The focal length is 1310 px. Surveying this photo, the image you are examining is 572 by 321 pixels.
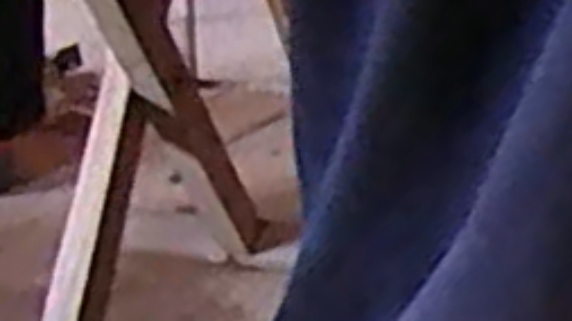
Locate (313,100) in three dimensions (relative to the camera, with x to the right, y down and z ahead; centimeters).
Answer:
(0.7, -1.6, 34.9)

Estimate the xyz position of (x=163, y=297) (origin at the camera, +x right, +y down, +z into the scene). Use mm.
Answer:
(-78, 88, 862)

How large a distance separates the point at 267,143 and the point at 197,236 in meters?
0.244

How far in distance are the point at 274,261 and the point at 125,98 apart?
7.74 inches

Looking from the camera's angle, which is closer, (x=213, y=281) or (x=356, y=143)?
(x=356, y=143)

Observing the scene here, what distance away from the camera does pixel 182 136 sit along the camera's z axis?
74.0cm

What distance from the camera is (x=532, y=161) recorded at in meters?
0.273

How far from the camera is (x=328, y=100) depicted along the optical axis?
339 millimetres

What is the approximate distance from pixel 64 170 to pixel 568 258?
887 millimetres

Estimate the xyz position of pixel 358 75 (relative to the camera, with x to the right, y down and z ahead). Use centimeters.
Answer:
(1.8, -2.1, 32.0)

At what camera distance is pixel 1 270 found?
36.00 inches

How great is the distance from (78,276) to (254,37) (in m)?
0.419

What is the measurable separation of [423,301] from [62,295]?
433mm

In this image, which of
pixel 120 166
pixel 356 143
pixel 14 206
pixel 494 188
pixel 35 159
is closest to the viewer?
pixel 494 188

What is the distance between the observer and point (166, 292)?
34.01 inches

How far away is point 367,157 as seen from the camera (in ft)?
1.081

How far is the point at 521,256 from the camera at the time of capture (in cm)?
27.4

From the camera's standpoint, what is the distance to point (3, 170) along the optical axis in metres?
1.108

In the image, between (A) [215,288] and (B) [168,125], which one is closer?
(B) [168,125]

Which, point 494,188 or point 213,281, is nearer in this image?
point 494,188

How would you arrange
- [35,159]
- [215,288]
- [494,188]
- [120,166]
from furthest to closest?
[35,159]
[215,288]
[120,166]
[494,188]

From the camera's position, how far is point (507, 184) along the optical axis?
27.2cm

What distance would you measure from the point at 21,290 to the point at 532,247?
25.54 inches
